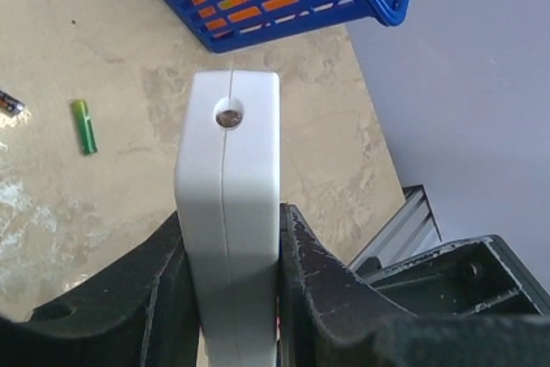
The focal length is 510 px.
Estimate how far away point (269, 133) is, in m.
0.098
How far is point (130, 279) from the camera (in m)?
0.085
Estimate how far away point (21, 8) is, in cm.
38.3
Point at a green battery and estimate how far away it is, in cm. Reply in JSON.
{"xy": [81, 107], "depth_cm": 39.5}
